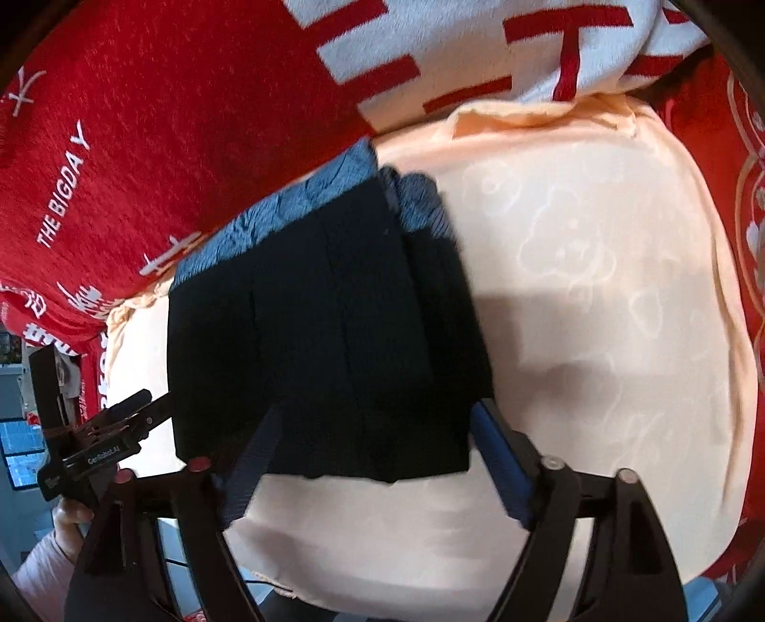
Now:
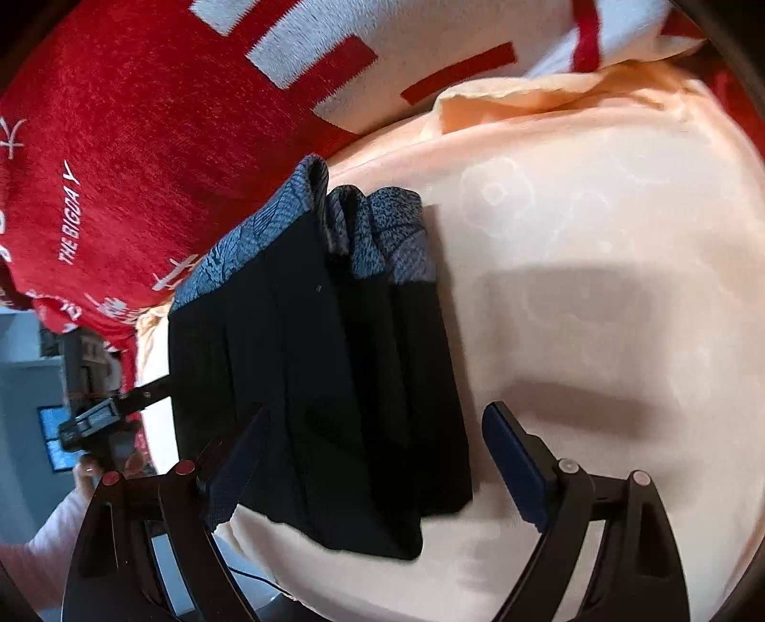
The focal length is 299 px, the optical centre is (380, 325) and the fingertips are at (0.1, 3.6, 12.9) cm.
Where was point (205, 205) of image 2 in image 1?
[227, 180]
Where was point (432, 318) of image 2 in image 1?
[454, 271]
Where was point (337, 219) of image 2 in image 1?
[390, 187]
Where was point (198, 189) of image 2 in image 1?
[225, 162]
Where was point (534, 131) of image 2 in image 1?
[522, 141]
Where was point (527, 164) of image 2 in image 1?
[516, 165]
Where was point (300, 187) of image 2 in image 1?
[367, 158]
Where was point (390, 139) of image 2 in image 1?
[406, 139]
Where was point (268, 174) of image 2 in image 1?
[299, 156]
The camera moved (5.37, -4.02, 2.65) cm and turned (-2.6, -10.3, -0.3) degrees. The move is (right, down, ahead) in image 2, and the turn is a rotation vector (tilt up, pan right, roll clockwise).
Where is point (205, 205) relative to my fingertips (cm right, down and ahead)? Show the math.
Match in image 1: (227, 180)
Lens distortion: large, but it has little effect on this depth
Corrected for the turn = (227, 180) rotated by (2.6, 10.3, 0.3) degrees = (288, 173)
Parallax in x = 288 - 205 = 83 px
Pixels from centre = 288 - 380 = -92 px
Depth = (focal length × move right - pixels from centre × move ahead) / parallax = (299 × 5.37 - (-92) × 2.65) / 83 = (1605.63 - (-243.8)) / 83 = 1849.43 / 83 = 22.3 cm
Right of the camera ≈ -15.9 cm
Down from the camera ≈ -11.0 cm
Offset = (right, down, depth) - fingertips = (-15.9, -11.0, 22.3) - (0.1, 3.6, 12.9) = (-16.0, -14.6, 9.4) cm
If I closed now, would that point be between the fingertips? no
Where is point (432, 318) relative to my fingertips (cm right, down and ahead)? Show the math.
Match in image 1: (454, 271)
Lens distortion: small
Corrected for the turn = (454, 271) rotated by (2.6, 10.3, 0.3) degrees = (516, 253)
Parallax in x = 516 - 432 = 84 px
Pixels from centre = 516 - 380 = 136 px
Depth = (focal length × move right - pixels from centre × move ahead) / parallax = (299 × 5.37 - 136 × 2.65) / 84 = (1605.63 - 360.4) / 84 = 1245.23 / 84 = 14.8 cm
Right of the camera = (x - centre x) × depth / focal length = (432 - 380) × 14.8 / 299 = 2.6 cm
Down from the camera = (y - centre y) × depth / focal length = (318 - 325) × 14.8 / 299 = -0.3 cm
Offset = (right, down, depth) - fingertips = (2.6, -0.3, 14.8) - (0.1, 3.6, 12.9) = (2.5, -3.9, 1.9) cm
If I closed now, would that point be between the fingertips? no
